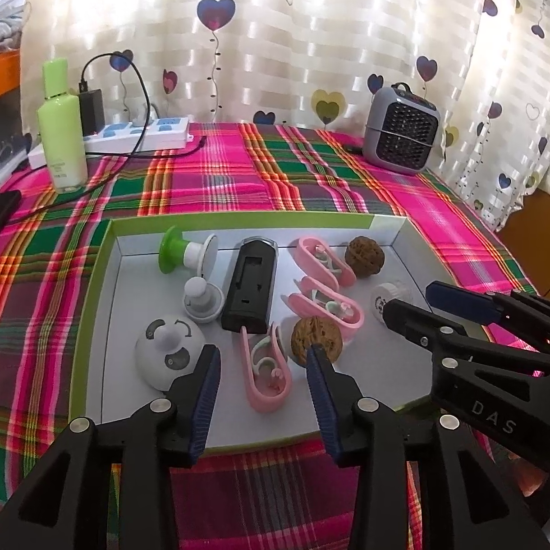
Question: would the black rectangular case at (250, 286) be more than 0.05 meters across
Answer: nope

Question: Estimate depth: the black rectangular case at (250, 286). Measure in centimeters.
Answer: About 16 centimeters from the camera.

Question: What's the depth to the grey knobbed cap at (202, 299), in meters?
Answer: 0.15 meters or so.

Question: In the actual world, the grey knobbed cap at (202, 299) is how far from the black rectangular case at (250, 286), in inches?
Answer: About 1 inch.

